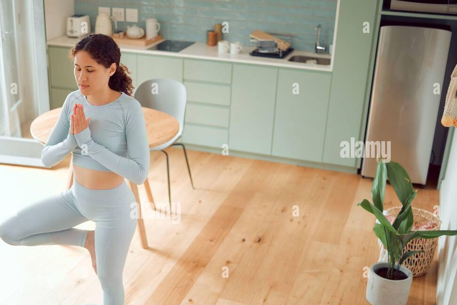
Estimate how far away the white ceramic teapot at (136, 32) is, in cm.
559.8
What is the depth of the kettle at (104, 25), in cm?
567.6
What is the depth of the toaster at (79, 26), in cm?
575.0
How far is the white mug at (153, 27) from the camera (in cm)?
569.5
